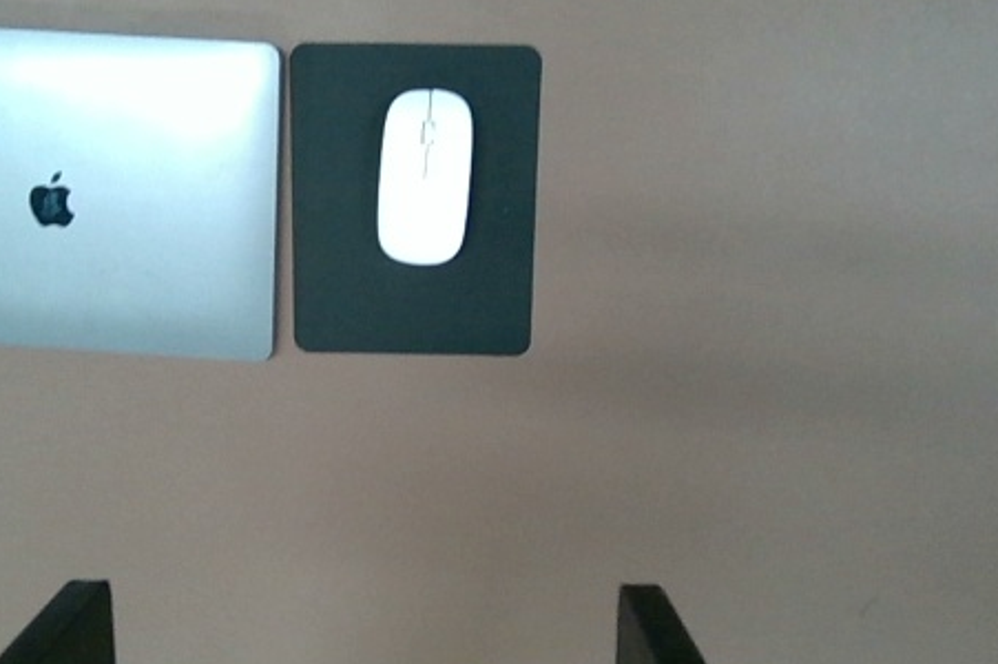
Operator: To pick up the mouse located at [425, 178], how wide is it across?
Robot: 6.0 cm
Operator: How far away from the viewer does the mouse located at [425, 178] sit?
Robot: 56.8 cm
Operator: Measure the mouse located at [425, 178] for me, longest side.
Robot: 11.6 cm
